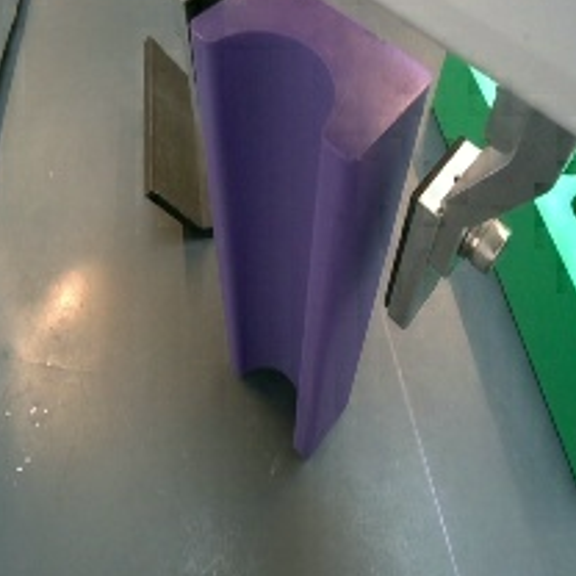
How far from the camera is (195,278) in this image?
0.858 ft

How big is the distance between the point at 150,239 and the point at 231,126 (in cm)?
14.9

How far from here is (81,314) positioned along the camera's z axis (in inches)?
9.76

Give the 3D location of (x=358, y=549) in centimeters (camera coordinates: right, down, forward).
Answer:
(3.2, 9.0, 20.0)

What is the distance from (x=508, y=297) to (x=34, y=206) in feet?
0.999

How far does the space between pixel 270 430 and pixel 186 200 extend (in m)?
0.118

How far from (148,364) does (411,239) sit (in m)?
0.163

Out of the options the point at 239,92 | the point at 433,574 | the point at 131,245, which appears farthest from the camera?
the point at 131,245

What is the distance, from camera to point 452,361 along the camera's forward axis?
244 mm

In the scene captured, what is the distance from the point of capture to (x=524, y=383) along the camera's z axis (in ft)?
0.785

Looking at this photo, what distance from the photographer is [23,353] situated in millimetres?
236

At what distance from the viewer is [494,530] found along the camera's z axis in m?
0.206

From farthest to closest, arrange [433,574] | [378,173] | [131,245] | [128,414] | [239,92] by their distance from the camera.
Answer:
[131,245] > [128,414] > [433,574] > [239,92] > [378,173]

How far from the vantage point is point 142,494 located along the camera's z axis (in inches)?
8.13

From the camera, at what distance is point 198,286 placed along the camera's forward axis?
10.21 inches

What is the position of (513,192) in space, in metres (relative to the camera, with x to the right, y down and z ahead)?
(0.051, -0.016, 0.098)

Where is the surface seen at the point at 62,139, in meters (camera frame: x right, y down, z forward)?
(-0.165, -0.081, 0.310)

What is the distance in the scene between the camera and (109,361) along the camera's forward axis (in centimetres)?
23.6

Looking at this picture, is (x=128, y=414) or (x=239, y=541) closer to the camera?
(x=239, y=541)

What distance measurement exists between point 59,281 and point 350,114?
215mm

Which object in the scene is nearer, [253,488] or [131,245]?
[253,488]

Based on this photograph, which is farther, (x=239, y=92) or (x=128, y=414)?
(x=128, y=414)

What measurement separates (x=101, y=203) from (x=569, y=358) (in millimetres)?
282
